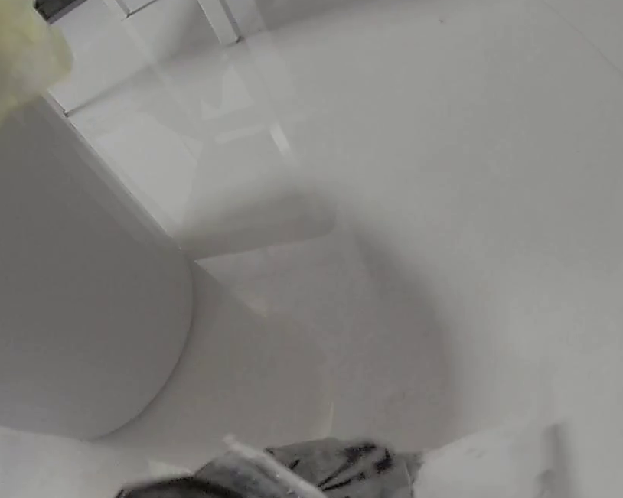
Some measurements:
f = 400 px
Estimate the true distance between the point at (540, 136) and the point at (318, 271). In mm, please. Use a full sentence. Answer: The Euclidean distance from the point at (540, 136) to the point at (318, 271) measures 195 millimetres.
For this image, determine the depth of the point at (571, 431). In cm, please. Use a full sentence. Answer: In this image, the depth of the point at (571, 431) is roughly 16.5 centimetres.
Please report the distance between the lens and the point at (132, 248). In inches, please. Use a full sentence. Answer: In this image, the depth of the point at (132, 248) is roughly 8.9 inches.
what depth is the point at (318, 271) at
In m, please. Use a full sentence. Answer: The point at (318, 271) appears at a camera distance of 0.266 metres.
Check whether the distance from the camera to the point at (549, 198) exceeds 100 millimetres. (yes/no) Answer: yes
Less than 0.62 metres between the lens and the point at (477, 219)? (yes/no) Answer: yes
